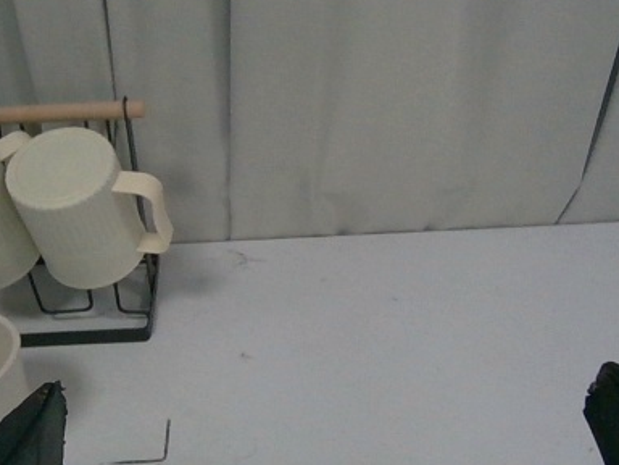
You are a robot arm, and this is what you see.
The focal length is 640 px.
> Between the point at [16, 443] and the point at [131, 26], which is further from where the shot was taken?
the point at [131, 26]
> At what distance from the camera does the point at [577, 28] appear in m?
0.556 m
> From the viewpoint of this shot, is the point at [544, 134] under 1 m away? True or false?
true
